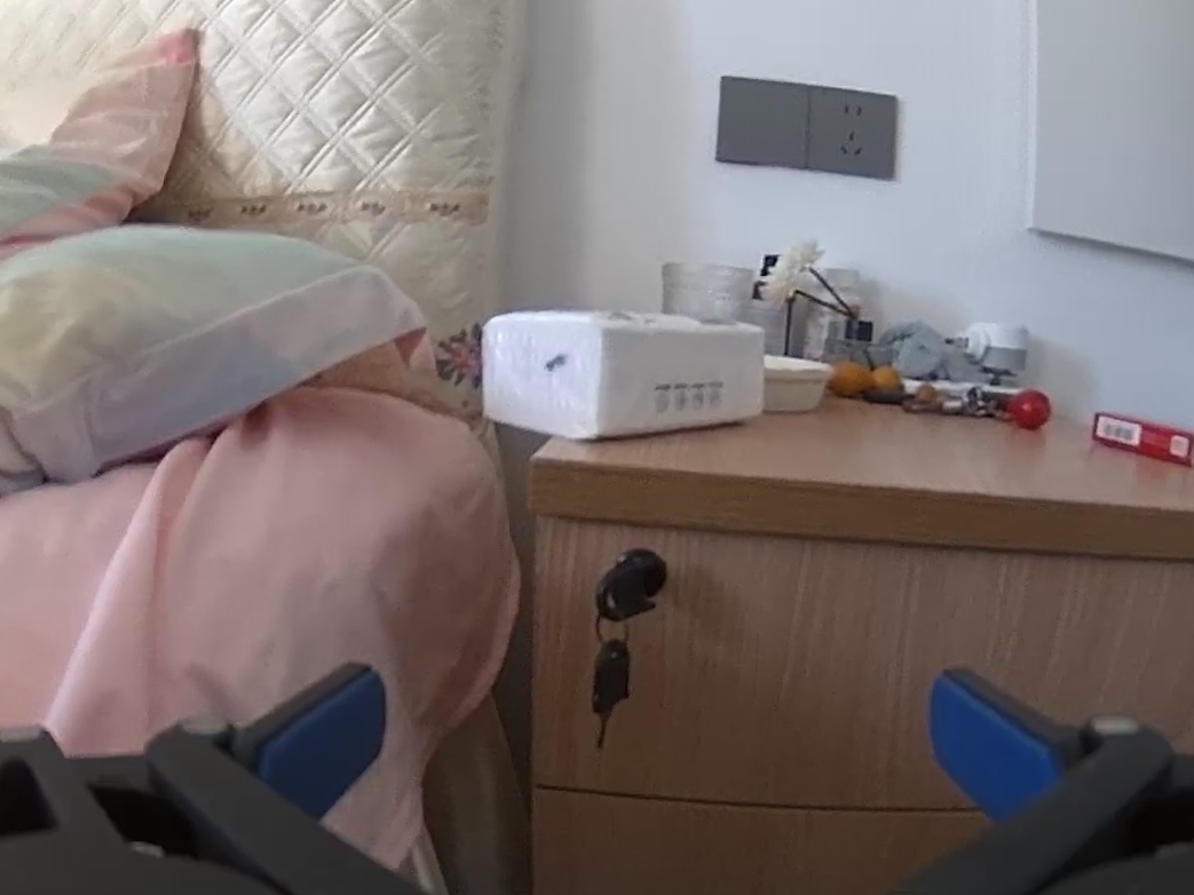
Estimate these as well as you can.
Packing a shelf left to right in the order shown in the photo, does the red ball at <1027, 410> go in after or before the white tissue pack at <569, 373>?
=> After
Suppose the image were accidentally flipped horizontally. Would the key at <614, 657> then show up to the left or right of the wooden nightstand at <848, 548>?
=> Right
Does nudging the key at <614, 657> on its right side, as the camera sees it, move it closer or farther, relative to the wooden nightstand at <848, 548>?
=> Farther
Which of the wooden nightstand at <848, 548> or the red ball at <1027, 410> leaves more empty space between itself and the bottom of the image?
=> The red ball
If this photo were rotated 360 degrees, which side would the red ball at <1027, 410> be on, left or right?
=> Right
After mirroring the image top-to-bottom, is the red box at <1179, 445> on the left or right side?
=> Right
